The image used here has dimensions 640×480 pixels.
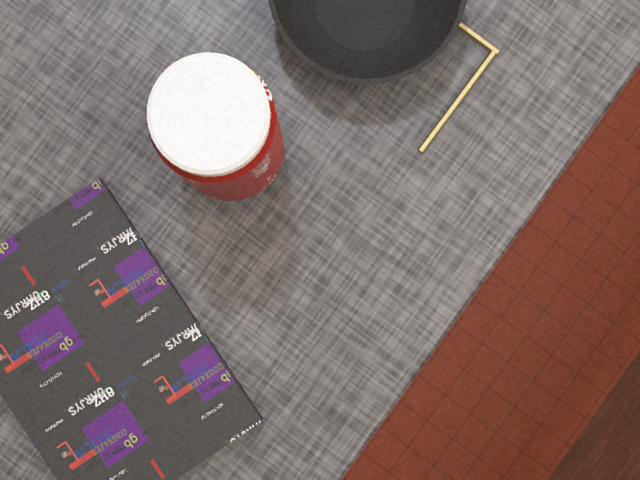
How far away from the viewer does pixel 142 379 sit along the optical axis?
2.128 ft

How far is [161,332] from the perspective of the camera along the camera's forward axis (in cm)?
65.0

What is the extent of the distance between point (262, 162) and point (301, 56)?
0.100 metres

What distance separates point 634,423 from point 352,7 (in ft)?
2.289

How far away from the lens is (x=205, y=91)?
1.712 feet

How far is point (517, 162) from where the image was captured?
26.19 inches

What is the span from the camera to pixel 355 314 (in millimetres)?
661

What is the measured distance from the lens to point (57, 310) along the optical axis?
0.650 metres

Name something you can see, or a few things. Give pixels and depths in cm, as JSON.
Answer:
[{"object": "jar", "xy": [216, 126], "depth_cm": 52.1}]

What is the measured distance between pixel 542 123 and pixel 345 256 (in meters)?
0.143

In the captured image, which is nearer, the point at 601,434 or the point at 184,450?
the point at 184,450

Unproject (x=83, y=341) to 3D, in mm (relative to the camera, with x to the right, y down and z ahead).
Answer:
(-139, 59, 649)

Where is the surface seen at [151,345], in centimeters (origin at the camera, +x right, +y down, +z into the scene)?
(-9.9, 6.2, 64.9)

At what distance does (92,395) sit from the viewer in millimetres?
648

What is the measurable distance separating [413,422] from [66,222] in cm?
76.8

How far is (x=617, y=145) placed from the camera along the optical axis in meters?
1.350

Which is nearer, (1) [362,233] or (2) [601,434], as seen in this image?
(1) [362,233]
